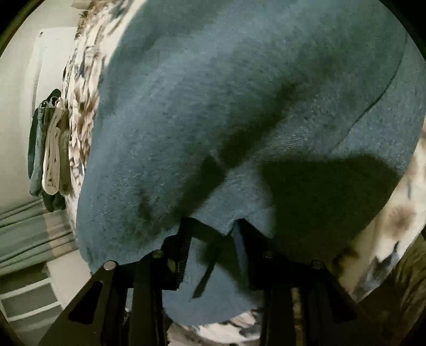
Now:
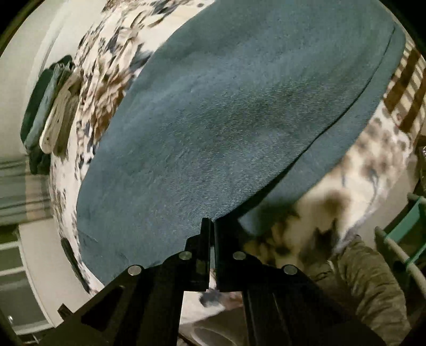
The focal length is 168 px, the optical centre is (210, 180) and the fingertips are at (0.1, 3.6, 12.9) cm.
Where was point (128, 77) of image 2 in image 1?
[98, 100]
